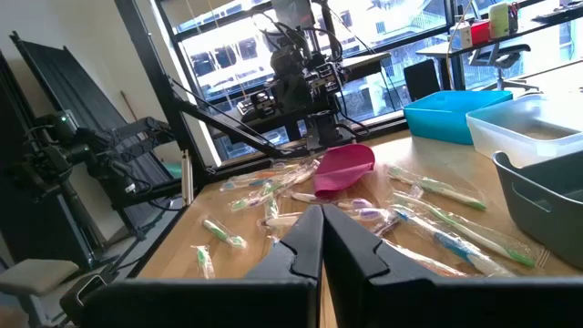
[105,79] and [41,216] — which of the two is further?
[105,79]

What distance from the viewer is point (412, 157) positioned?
57.6 centimetres

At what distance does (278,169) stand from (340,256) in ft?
2.07

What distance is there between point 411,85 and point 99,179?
323.7 cm

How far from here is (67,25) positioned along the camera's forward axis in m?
3.00

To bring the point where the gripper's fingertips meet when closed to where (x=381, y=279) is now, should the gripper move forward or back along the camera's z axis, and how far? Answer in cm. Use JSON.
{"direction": "back", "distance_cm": 5.2}

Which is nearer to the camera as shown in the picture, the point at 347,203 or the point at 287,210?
the point at 347,203

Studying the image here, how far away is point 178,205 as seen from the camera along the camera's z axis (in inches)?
29.93

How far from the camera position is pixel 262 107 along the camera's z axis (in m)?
1.13

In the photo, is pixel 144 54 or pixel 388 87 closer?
pixel 144 54

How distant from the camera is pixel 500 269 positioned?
27.9 cm

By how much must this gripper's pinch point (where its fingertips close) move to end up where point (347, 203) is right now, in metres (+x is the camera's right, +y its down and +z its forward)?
(0.069, 0.045, 0.372)

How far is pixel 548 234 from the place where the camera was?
10.66 inches

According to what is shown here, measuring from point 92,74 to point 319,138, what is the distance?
11.126 ft

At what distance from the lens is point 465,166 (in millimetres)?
487

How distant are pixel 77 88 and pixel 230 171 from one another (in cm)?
273.0

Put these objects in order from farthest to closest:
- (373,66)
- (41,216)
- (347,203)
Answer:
1. (41,216)
2. (373,66)
3. (347,203)

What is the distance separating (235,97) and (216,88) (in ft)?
0.85

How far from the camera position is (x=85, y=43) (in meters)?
3.09

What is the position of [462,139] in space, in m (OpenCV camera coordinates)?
(0.310, -0.046, 0.558)

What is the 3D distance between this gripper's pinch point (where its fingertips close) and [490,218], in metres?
0.33

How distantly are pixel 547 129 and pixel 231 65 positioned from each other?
11.445ft

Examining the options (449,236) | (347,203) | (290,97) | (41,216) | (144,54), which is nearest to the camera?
(449,236)

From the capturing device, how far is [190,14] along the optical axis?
11.238 feet

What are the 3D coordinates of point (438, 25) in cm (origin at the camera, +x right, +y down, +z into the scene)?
(159.0, -157.6, 334.1)

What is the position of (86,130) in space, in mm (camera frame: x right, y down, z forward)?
(-550, -87, 764)

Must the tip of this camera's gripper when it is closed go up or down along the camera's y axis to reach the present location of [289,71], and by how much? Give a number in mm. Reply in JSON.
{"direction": "up", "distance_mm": 201}
